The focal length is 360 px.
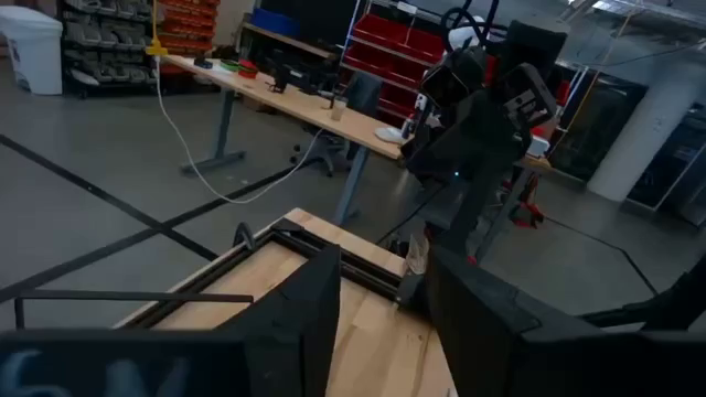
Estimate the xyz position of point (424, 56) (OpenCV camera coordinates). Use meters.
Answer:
(0.891, -1.881, 4.611)

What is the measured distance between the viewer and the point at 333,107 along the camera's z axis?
257.0cm

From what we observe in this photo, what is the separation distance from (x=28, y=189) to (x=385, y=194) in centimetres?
262.7

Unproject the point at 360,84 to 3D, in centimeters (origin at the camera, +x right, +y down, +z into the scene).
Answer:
(4.7, -115.7, 351.0)

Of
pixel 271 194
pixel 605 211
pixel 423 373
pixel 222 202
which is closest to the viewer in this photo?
pixel 423 373

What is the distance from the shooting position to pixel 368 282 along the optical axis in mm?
771

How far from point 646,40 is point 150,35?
609.3 cm

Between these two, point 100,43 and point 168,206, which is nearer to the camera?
point 168,206

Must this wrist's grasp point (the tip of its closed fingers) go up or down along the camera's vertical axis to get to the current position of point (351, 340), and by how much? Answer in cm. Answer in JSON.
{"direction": "down", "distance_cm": 22.2}

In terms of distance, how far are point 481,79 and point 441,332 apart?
1.150ft

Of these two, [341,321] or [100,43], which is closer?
[341,321]

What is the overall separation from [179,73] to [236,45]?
0.882 meters

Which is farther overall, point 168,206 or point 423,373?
point 168,206

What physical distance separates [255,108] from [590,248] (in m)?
4.473

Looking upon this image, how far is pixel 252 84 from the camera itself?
2.666 meters

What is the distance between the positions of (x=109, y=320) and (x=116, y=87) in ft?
10.474

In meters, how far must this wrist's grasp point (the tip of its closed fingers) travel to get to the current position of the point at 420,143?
0.305

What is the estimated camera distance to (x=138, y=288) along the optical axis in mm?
1642

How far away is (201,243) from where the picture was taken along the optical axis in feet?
6.791

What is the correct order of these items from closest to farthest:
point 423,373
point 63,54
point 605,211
point 423,373 → point 63,54 → point 605,211

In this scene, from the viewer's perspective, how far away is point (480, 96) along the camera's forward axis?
339 mm

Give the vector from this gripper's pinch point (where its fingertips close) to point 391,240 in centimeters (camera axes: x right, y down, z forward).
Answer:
(24.9, 26.5, 249.4)

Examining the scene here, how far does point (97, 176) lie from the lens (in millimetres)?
2321

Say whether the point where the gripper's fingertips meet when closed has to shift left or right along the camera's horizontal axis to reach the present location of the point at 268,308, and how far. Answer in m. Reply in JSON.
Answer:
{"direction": "left", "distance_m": 0.026}

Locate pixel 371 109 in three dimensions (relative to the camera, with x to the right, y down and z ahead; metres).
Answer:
(0.155, -0.905, 3.506)

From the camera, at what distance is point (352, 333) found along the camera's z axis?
63.9cm

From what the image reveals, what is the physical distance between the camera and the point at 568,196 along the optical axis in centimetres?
541.9
